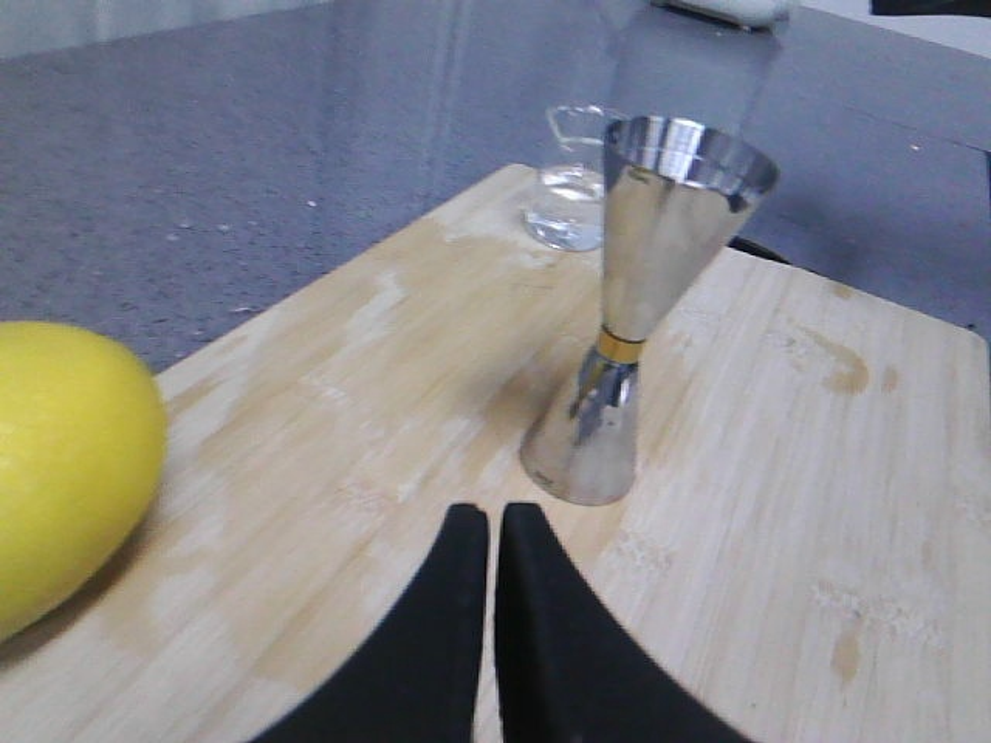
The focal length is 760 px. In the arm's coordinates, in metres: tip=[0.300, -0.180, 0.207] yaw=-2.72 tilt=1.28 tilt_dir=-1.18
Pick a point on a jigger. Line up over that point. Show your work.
Jigger: pixel (634, 325)
Spot straight below the gripper: below the picture
Error right in the picture ≈ 0.046 m
Error up in the picture ≈ 0.107 m
Picture right, in the arm's axes = (cos(yaw), sin(yaw)) = (cos(-2.72), sin(-2.72)) = (-0.912, -0.409)
Picture up, in the arm's axes = (-sin(yaw), cos(yaw)) = (0.409, -0.912)
Move = error right × picture right + error up × picture up = 0.046 × (-0.912, -0.409) + 0.107 × (0.409, -0.912) = (0.002, -0.116) m
Target = tip + move = (0.300, -0.180) + (0.002, -0.116) = (0.302, -0.296) m
Distance to move = √(0.002² + (-0.116)²) = 0.116 m
Already lined up (within 0.02 m)? 0.116 ≥ 0.02, so no
